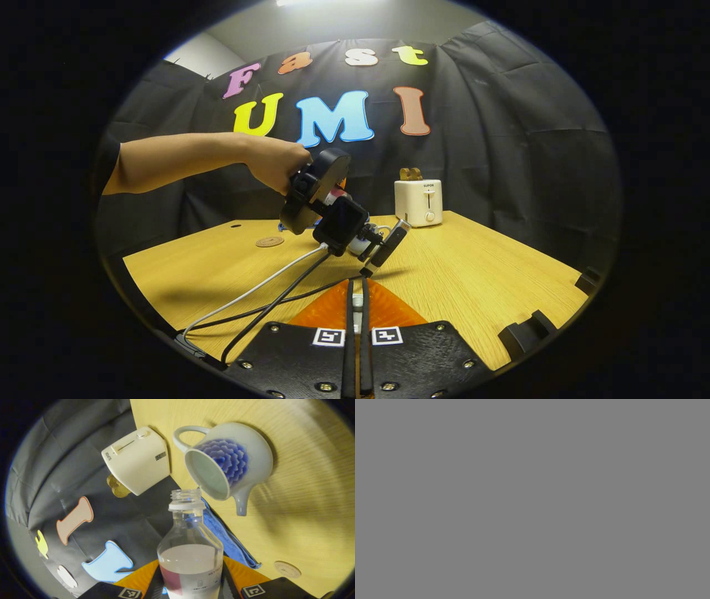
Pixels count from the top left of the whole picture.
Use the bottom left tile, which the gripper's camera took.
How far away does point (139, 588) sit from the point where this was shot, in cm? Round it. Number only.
7
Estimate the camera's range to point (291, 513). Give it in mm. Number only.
116
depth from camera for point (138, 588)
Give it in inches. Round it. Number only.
3
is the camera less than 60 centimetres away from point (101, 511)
yes
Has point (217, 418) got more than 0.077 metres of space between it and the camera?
yes
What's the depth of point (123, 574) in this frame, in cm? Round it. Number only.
41
